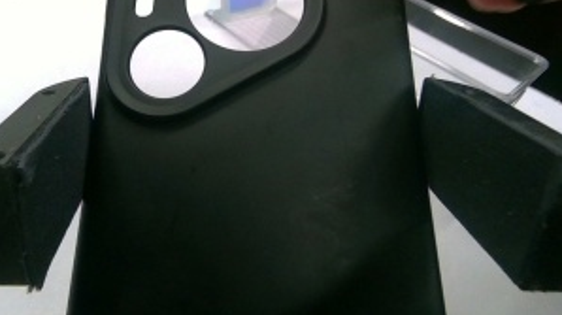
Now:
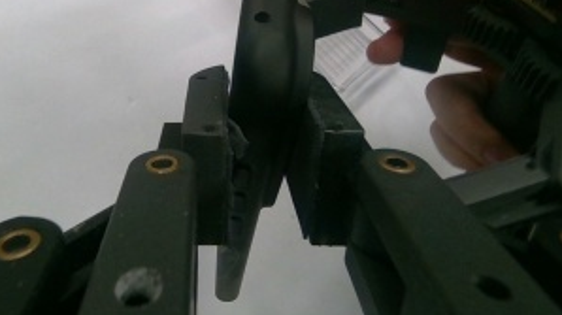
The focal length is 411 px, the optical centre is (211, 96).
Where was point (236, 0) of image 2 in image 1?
hidden
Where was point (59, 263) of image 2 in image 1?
on the gripper
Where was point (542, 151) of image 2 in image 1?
moved
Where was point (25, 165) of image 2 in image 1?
out of view
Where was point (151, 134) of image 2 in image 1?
hidden
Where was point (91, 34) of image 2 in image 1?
hidden
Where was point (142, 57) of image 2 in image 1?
hidden
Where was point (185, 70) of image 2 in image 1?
hidden
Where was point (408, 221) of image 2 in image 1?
on the gripper
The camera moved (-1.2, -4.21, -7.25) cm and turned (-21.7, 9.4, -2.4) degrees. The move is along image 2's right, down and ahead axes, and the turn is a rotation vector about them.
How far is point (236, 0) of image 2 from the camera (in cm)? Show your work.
Match in image 1: hidden, so can't triangulate
Estimated depth: about 38.2 cm
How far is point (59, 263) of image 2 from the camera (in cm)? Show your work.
Match in image 1: it moves with the camera, so can't triangulate
Estimated depth: about 5.8 cm
